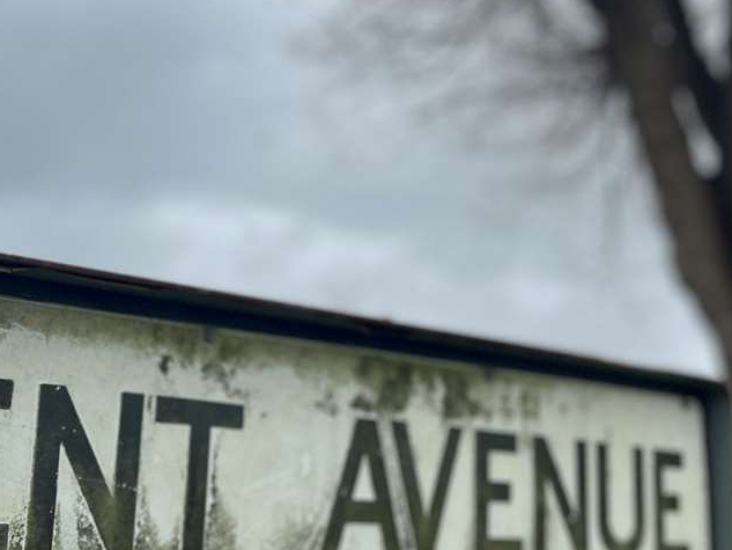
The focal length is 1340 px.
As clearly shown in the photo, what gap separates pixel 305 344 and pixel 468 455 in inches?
14.2

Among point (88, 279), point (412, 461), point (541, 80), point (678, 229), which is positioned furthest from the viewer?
point (541, 80)

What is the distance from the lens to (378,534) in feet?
6.94

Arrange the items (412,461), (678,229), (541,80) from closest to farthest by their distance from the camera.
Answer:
(412,461) < (678,229) < (541,80)

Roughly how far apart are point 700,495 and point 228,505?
103 cm

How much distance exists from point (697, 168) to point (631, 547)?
863 centimetres

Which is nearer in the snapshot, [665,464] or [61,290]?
[61,290]

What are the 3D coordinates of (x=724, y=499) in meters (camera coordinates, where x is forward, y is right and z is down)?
(2.57, 0.69, 0.44)

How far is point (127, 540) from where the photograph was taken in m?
1.87

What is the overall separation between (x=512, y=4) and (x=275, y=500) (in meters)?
11.2

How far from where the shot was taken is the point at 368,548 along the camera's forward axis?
210 centimetres

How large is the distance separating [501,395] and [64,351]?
79 centimetres

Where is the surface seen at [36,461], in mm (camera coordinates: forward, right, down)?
(1806, -420, 238)

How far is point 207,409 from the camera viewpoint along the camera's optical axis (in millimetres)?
1980

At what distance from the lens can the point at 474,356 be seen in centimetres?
226

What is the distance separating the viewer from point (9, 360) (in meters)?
1.81

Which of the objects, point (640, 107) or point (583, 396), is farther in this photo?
point (640, 107)

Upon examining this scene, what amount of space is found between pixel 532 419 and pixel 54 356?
0.87 metres

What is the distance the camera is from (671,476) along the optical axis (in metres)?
2.54

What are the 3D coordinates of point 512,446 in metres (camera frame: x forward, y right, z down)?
(2.31, 0.25, 0.29)

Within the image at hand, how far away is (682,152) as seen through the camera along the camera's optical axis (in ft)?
34.6

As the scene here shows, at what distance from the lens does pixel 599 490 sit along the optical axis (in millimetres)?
2407

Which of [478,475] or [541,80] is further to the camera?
[541,80]
